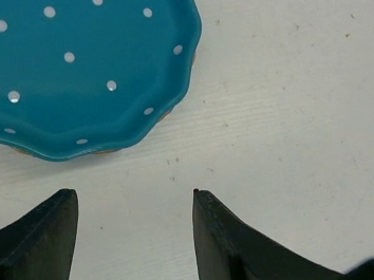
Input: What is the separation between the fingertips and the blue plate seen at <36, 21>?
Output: approximately 163 millimetres
